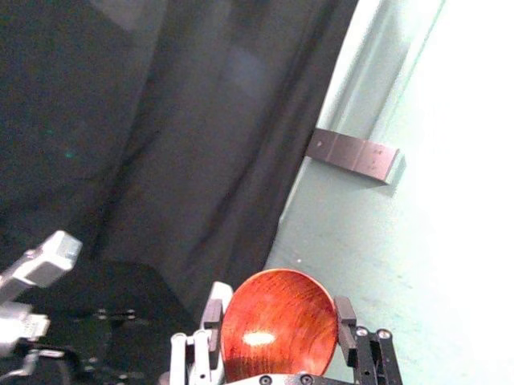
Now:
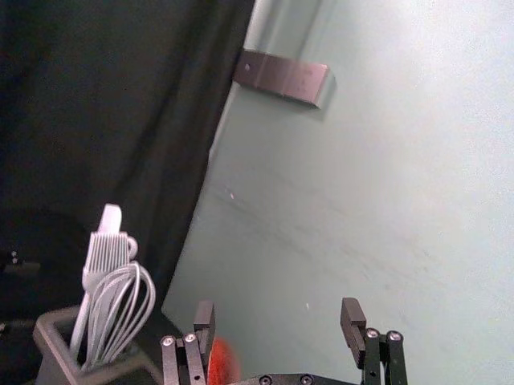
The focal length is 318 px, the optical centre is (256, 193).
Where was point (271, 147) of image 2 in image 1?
[339, 217]
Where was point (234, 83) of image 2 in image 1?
[306, 157]
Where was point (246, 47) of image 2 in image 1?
[318, 126]
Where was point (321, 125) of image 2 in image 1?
[390, 200]
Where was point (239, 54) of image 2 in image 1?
[312, 133]
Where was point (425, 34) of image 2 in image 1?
[495, 122]
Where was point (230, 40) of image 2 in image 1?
[304, 121]
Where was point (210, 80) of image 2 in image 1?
[285, 154]
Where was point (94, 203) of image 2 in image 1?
[176, 259]
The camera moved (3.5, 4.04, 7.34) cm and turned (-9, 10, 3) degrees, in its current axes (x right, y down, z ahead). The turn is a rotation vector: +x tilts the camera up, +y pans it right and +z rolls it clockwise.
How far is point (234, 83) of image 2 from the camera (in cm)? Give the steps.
In image 1: (306, 157)
Lens distortion: small
Corrected for the turn = (306, 157) rotated by (9, -10, -3) degrees = (247, 105)
Disparity in y = 105 - 83 = 22 px
Pixels from centre = 105 - 193 = -88 px
Depth = (focal length × move down - pixels from centre × move ahead) / disparity = (318 × 4.04 - (-88) × 7.34) / 22 = (1284.72 - (-645.92)) / 22 = 1930.64 / 22 = 87.8 cm
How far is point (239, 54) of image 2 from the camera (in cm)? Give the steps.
In image 1: (312, 133)
Lens distortion: small
Corrected for the turn = (312, 133) rotated by (9, -10, -3) degrees = (252, 79)
Disparity in y = 79 - 54 = 25 px
Pixels from centre = 79 - 193 = -114 px
Depth = (focal length × move down - pixels from centre × move ahead) / disparity = (318 × 4.04 - (-114) × 7.34) / 25 = (1284.72 - (-836.76)) / 25 = 2121.48 / 25 = 84.9 cm
